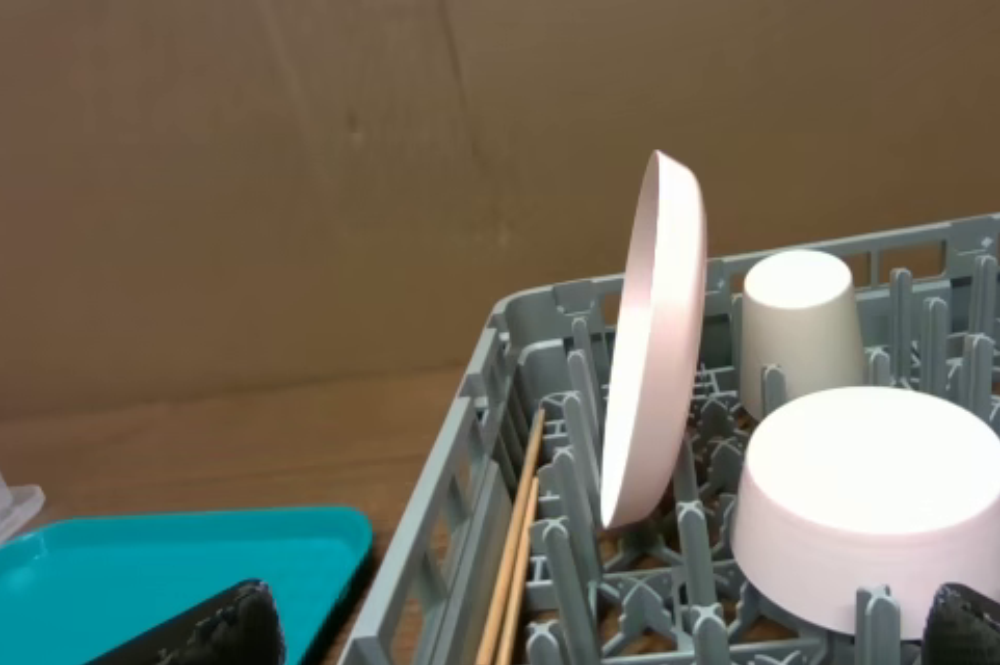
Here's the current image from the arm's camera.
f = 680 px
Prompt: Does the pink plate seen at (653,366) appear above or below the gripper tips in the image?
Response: above

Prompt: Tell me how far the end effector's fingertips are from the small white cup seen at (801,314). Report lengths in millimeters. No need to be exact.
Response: approx. 283mm

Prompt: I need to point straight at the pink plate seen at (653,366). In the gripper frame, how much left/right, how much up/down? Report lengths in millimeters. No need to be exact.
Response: right 19mm, down 33mm

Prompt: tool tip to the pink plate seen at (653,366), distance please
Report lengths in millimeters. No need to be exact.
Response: approx. 165mm

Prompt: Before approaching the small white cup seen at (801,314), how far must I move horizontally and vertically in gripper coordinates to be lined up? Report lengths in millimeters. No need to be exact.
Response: right 103mm, down 48mm

